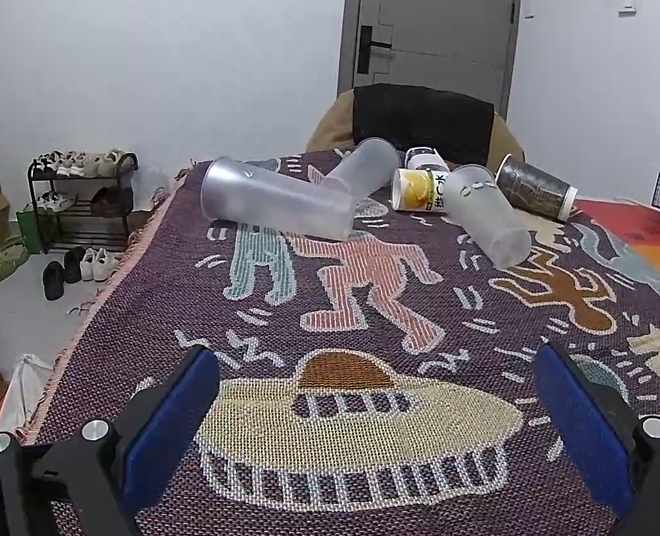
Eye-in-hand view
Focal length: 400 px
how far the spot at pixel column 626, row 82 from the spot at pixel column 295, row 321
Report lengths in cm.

About 133.5cm.

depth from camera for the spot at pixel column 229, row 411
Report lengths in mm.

247mm.

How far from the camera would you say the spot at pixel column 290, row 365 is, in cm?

Roughly 28.8cm from the viewpoint.

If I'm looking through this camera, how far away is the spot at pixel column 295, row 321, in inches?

That's 13.4in.

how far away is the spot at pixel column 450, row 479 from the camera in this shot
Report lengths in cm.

20.4cm.

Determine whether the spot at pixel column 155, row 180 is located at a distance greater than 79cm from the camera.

Yes.

